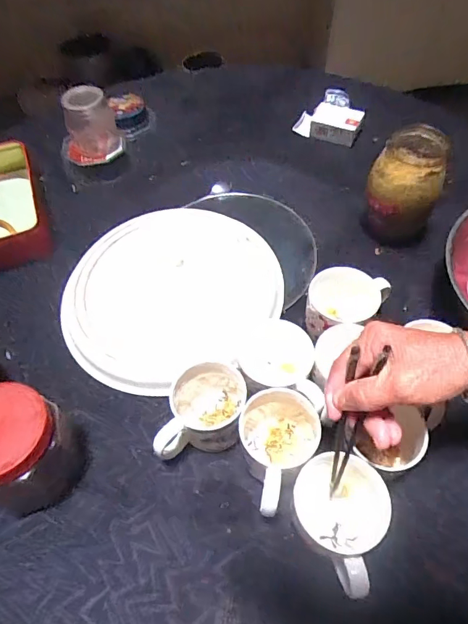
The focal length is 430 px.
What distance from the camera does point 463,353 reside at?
0.325 metres

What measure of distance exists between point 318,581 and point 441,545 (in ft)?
0.427

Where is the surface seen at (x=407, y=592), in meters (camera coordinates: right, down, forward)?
(0.166, 0.268, 0.408)

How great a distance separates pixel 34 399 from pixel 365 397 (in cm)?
31.0

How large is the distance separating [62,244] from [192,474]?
0.426 m

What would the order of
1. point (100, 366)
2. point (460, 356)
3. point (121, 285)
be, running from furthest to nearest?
point (121, 285), point (100, 366), point (460, 356)

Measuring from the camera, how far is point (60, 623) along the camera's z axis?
0.399 metres

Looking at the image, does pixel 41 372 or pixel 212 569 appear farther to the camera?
pixel 41 372

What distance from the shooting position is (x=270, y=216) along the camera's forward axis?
28.26 inches

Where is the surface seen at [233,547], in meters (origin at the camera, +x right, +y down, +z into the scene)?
(0.000, 0.240, 0.435)

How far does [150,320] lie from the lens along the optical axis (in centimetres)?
57.1

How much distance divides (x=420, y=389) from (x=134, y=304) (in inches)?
15.25

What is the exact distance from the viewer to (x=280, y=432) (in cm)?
48.6

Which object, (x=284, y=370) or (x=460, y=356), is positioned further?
(x=284, y=370)

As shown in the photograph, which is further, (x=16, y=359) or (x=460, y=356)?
(x=16, y=359)

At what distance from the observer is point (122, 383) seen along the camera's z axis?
0.533m

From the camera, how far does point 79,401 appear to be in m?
0.528

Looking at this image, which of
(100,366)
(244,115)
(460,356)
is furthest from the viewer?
(244,115)

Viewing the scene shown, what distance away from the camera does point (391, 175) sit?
0.607 metres

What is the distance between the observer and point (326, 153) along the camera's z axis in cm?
79.9

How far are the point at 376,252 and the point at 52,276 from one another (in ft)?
1.636

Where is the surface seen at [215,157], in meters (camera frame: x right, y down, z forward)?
(-0.034, -0.278, 0.766)

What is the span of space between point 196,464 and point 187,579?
109 millimetres
